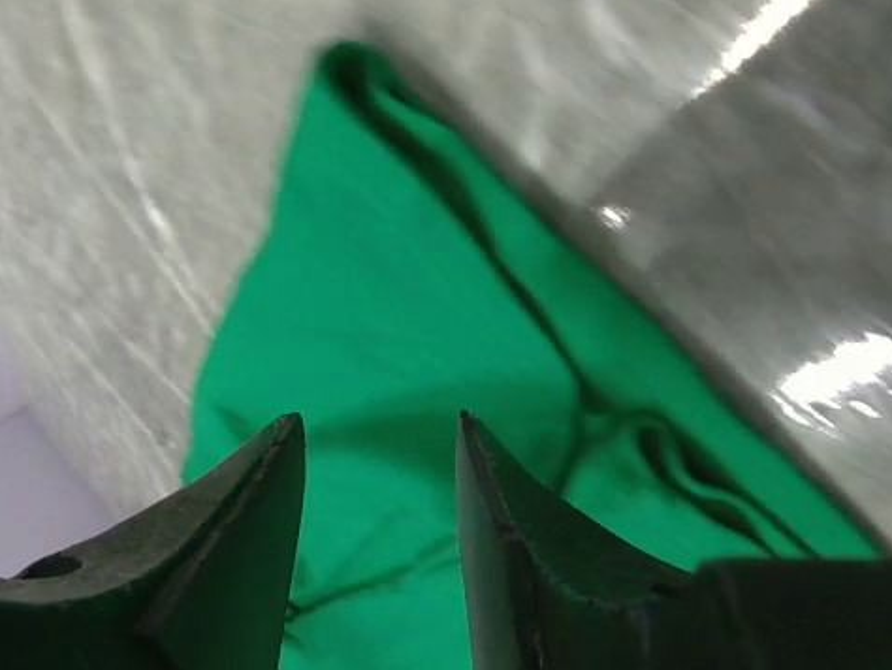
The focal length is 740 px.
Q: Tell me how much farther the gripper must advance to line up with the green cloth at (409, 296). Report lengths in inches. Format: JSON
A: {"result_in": 1.9}
